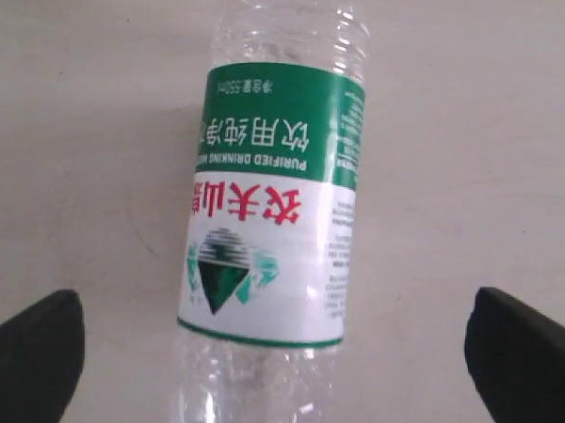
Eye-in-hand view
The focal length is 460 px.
whether point (221, 225) is farther from the viewer than point (449, 240)
No.

which is nearer, point (74, 55) or the green-capped bottle at (267, 227)
The green-capped bottle at (267, 227).

From this vantage point, how far off is point (404, 100)?
About 22 centimetres.

